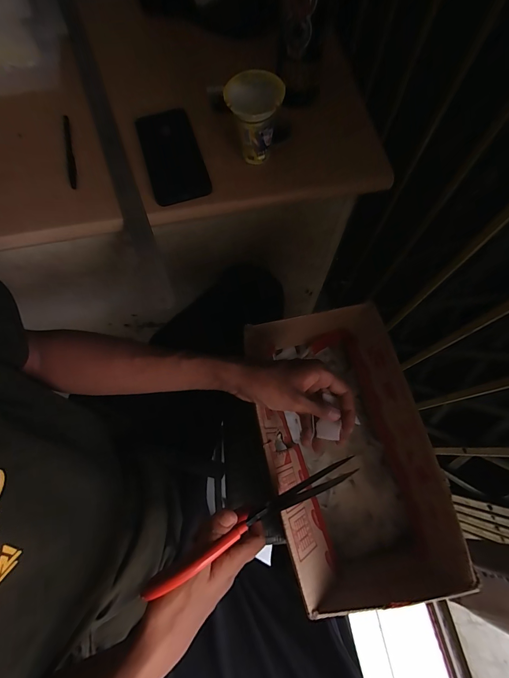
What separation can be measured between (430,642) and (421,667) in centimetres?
6.3

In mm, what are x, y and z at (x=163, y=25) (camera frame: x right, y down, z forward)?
(-165, -564, 557)

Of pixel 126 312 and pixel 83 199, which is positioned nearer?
pixel 83 199

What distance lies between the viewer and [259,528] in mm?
324

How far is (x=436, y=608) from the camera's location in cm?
88.2

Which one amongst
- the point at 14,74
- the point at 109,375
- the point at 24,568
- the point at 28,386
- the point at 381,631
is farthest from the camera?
the point at 381,631

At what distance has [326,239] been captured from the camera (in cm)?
56.1

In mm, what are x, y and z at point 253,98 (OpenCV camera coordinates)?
(-2, -286, 368)

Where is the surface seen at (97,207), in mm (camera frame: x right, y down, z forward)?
(-215, -181, 417)

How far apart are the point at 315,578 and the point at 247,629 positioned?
0.209m

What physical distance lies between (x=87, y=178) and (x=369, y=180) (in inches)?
15.35

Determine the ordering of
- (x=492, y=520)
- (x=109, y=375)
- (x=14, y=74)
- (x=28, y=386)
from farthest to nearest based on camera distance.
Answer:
(x=492, y=520) → (x=14, y=74) → (x=109, y=375) → (x=28, y=386)

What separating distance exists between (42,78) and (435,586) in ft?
2.731

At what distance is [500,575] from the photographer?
0.335m

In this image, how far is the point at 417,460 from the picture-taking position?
0.354m

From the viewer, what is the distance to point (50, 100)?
1.571 feet

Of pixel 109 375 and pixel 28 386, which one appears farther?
pixel 109 375

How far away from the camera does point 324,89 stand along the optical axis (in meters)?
0.457

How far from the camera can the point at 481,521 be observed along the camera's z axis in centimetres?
57.7

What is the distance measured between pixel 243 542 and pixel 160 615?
0.093 metres

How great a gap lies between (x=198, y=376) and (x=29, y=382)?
0.155 metres

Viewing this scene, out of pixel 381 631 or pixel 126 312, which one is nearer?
pixel 126 312

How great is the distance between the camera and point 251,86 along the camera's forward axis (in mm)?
363
